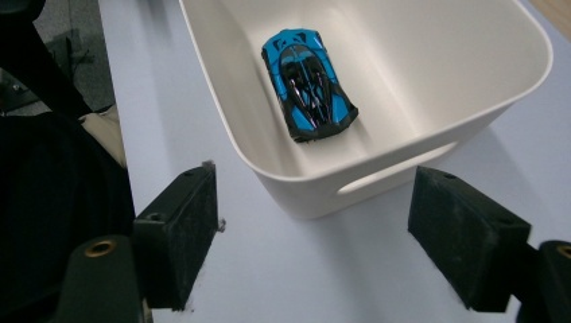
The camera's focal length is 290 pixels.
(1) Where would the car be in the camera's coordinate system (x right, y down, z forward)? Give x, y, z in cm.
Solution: (2.4, -7.7, 29.2)
